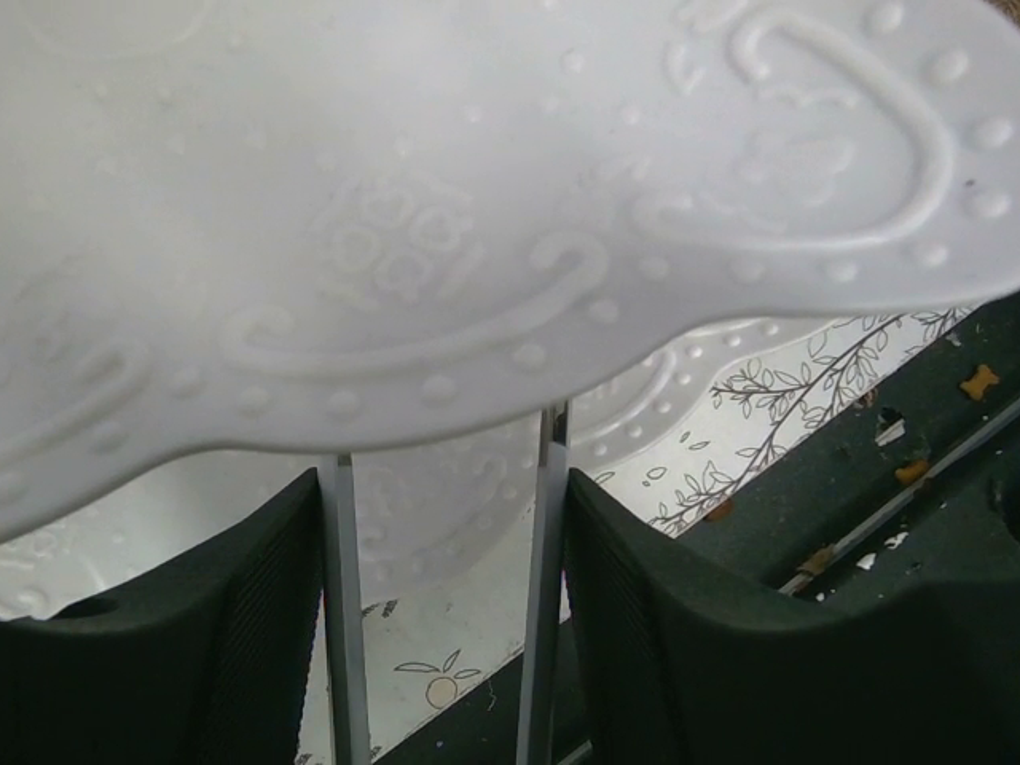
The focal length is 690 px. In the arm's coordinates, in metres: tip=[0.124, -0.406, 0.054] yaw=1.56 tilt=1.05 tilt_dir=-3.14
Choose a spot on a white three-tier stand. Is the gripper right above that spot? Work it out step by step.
White three-tier stand: pixel (416, 209)
Going straight down, the gripper lands at: (447, 475)
Offset right in the picture ≈ 0.001 m
Offset up in the picture ≈ 0.020 m
Picture right, in the arm's axes = (cos(yaw), sin(yaw)) = (cos(1.56), sin(1.56)) = (0.011, 1.000)
Picture up, in the arm's axes = (-sin(yaw), cos(yaw)) = (-1.000, 0.011)
Move = offset right × picture right + offset up × picture up = 0.001 × (0.011, 1.000) + 0.020 × (-1.000, 0.011) = (-0.020, 0.001) m
Target = tip + move = (0.124, -0.406) + (-0.020, 0.001) = (0.104, -0.405) m
Distance to move = √((-0.020)² + 0.001²) = 0.02002 m
Lined up (within 0.02 m)? 0.02002 ≥ 0.02, so no
